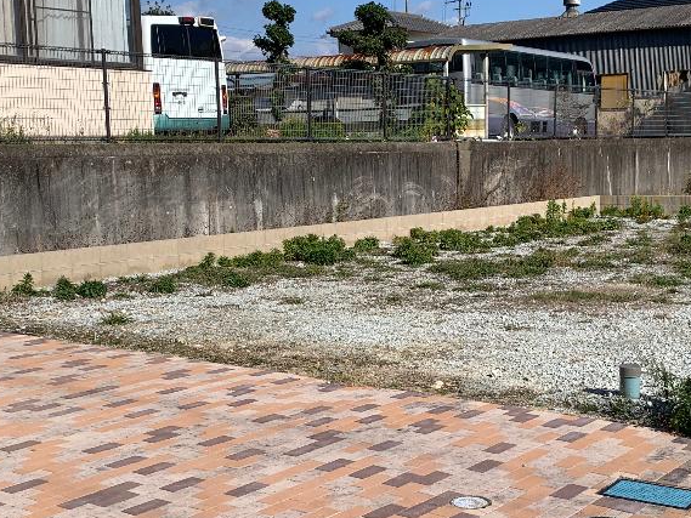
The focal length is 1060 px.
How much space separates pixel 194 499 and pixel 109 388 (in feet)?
9.03

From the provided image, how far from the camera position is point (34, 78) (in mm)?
17078

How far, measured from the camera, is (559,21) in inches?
1744

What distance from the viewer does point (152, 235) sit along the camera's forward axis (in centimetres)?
1519

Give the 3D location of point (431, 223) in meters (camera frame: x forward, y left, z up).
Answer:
(20.08, -1.64, 0.66)

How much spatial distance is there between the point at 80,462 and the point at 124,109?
1156cm

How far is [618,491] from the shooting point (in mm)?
5525

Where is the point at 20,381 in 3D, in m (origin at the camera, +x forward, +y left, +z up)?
(8.48, 2.55, -0.97)

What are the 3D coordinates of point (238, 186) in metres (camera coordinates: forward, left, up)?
(16.45, 1.63, 1.11)

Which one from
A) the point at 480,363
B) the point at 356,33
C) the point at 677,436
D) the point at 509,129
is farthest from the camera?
the point at 356,33

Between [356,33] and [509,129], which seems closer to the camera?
[509,129]

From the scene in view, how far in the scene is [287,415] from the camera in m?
7.28

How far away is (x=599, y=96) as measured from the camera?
2857cm

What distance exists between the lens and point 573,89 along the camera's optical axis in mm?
34172

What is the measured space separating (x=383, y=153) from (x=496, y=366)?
10.8 metres

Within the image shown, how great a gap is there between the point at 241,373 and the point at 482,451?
2862 millimetres

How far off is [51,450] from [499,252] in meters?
11.9

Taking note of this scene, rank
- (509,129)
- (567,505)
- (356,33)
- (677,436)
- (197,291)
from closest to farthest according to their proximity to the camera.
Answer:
(567,505), (677,436), (197,291), (509,129), (356,33)

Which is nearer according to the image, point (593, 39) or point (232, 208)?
point (232, 208)

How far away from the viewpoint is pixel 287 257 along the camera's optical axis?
16550 millimetres

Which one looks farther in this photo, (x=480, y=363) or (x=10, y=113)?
(x=10, y=113)

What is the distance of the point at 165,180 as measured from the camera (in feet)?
50.3

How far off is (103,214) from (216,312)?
11.2ft
